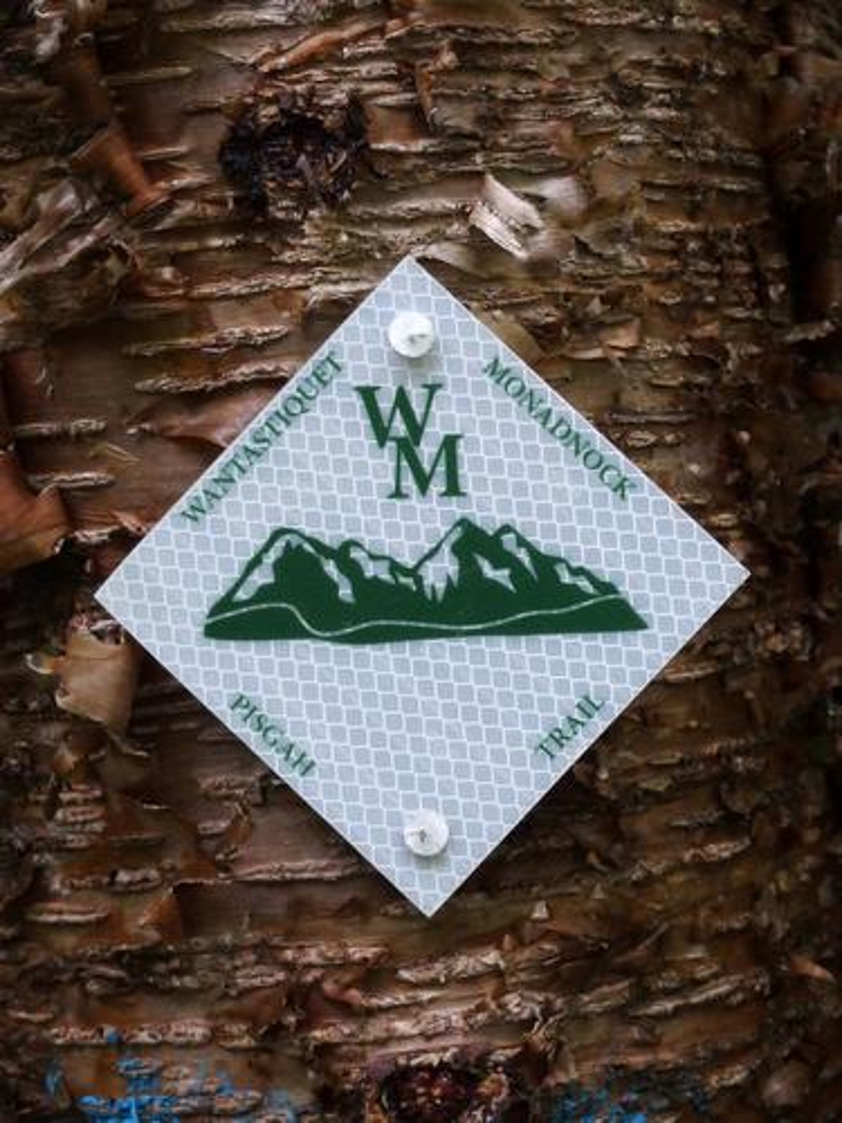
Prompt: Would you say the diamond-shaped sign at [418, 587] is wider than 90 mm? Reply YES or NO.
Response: YES.

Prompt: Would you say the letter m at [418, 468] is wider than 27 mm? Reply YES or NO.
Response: NO.

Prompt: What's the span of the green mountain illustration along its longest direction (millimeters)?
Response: About 79 mm.

